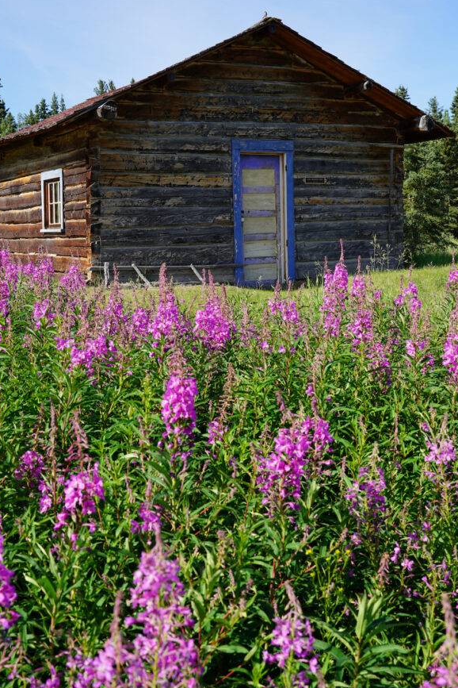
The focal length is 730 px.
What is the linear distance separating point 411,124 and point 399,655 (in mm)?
16153

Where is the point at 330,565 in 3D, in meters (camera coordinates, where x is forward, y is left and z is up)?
(3.31, -0.46, -1.00)

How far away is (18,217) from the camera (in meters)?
19.5

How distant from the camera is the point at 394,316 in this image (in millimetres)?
7010

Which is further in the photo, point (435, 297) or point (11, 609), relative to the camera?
point (435, 297)

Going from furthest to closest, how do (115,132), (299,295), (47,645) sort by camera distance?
1. (115,132)
2. (299,295)
3. (47,645)

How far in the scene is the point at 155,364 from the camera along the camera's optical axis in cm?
530

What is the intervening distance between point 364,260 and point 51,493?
49.5 ft

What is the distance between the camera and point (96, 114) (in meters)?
13.5

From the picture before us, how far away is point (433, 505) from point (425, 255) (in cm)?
1849

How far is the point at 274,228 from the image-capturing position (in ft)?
53.7

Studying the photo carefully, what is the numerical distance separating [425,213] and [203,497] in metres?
34.1

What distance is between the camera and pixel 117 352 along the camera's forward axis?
5382 millimetres

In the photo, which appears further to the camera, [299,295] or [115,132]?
[115,132]

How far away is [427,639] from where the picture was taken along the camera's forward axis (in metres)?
2.92

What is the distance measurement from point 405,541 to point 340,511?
0.34 metres

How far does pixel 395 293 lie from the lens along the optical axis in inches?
432

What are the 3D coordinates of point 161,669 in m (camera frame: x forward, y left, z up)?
(1.86, 0.17, -0.83)

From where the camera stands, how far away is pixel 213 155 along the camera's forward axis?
15.3 meters

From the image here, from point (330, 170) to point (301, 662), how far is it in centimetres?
1522

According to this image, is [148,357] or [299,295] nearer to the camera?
[148,357]

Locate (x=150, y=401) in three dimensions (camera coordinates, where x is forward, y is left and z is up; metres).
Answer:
(4.58, 0.49, -0.36)

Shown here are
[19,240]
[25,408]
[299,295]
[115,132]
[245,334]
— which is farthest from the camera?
[19,240]
